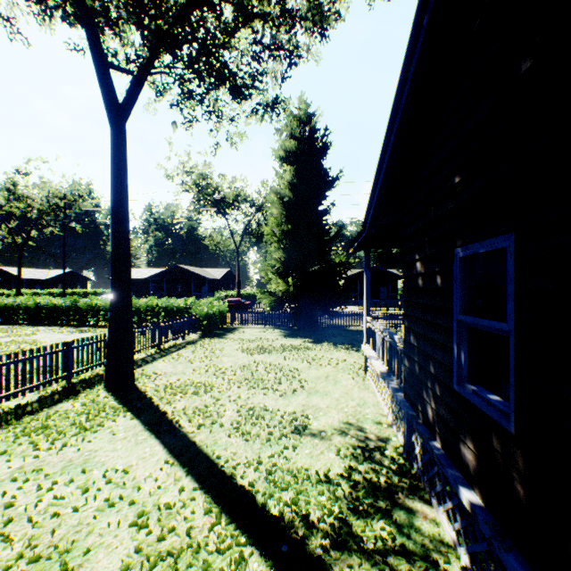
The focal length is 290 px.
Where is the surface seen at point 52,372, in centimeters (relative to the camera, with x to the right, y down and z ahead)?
(-688, 257, 842)

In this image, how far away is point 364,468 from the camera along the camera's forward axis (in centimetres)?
489

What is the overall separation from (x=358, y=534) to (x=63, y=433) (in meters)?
6.08

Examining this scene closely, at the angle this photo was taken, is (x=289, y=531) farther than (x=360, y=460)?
No

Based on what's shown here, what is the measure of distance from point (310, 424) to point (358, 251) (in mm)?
6551

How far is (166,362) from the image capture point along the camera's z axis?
1155cm

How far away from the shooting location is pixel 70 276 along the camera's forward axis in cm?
6494

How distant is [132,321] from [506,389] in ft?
31.4

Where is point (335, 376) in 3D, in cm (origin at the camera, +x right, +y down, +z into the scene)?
(176, 317, 998)

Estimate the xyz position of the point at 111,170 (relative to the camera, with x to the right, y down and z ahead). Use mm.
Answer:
(-5390, -3561, 8867)

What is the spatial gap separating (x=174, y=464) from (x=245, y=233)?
36.2 metres

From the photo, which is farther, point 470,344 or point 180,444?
point 180,444

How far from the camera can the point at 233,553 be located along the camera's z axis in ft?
10.7

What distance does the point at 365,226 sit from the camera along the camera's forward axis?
6441 mm

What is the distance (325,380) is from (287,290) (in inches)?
388

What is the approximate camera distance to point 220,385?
352 inches

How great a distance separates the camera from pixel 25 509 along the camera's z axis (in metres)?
3.96

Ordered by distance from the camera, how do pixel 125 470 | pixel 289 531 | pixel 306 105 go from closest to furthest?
pixel 289 531 < pixel 125 470 < pixel 306 105

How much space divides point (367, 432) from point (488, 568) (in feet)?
11.1

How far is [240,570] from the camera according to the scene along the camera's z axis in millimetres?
3104

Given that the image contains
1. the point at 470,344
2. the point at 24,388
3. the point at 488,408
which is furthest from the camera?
the point at 24,388

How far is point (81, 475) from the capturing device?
4.69m

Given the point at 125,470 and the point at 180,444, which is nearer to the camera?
the point at 125,470
